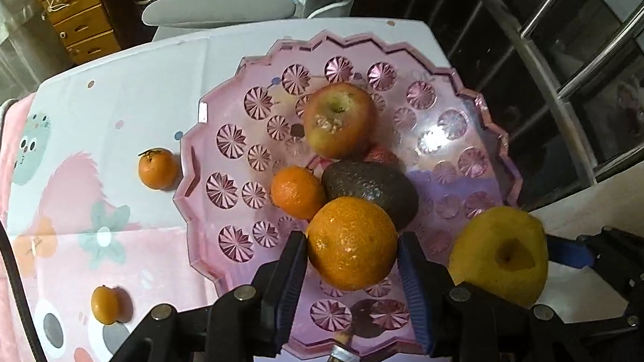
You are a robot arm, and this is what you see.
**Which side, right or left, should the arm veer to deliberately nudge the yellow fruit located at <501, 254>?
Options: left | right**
right

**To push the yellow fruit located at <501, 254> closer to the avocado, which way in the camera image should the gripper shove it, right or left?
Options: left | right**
left

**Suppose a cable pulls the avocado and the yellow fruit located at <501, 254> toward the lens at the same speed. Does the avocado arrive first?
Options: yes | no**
no

